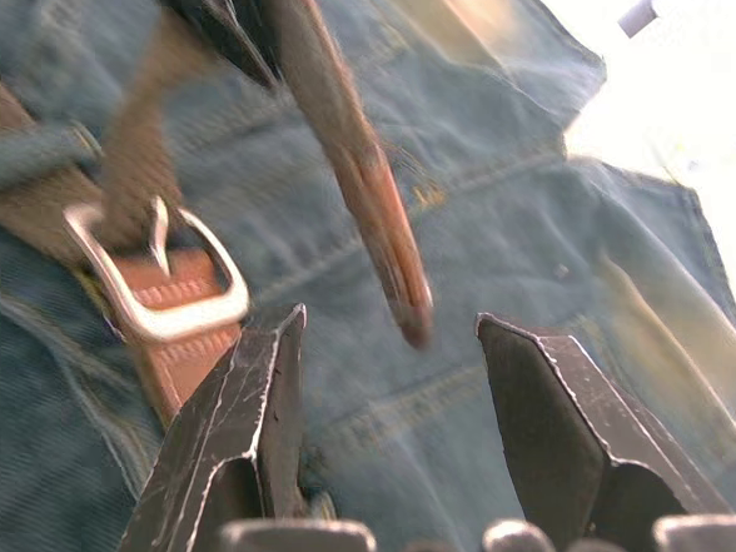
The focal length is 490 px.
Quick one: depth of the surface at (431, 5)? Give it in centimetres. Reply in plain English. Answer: Along the camera's viewing axis, the surface at (431, 5) is 31.7 cm out.
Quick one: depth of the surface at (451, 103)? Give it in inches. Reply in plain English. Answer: The distance between the lens and the surface at (451, 103) is 10.8 in.
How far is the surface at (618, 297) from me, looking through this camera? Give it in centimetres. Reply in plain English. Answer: The depth of the surface at (618, 297) is 27.9 cm.
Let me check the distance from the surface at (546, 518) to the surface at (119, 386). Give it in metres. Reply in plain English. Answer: Going straight from the surface at (546, 518) to the surface at (119, 386) covers 0.114 m.
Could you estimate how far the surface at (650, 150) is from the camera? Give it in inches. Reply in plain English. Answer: From where the picture was taken, the surface at (650, 150) is about 16.5 in away.
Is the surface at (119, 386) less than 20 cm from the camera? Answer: Yes
